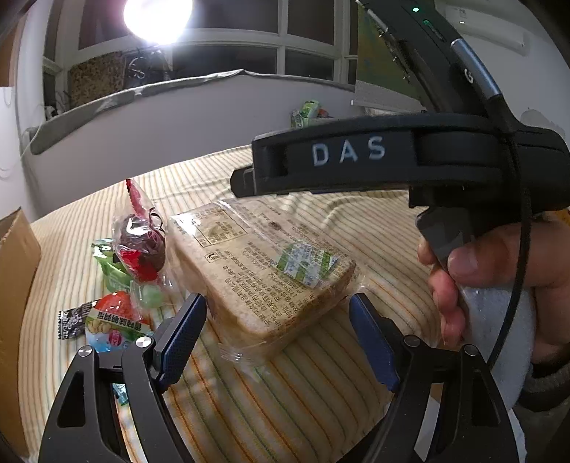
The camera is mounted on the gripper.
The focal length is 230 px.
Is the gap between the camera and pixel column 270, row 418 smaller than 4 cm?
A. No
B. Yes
A
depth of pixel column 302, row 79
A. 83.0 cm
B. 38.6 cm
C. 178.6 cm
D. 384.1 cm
A
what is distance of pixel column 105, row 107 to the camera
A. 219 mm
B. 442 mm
B
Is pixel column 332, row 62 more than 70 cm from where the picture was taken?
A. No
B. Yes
B
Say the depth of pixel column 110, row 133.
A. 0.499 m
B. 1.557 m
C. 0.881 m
A
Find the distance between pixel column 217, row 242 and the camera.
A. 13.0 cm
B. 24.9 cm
A
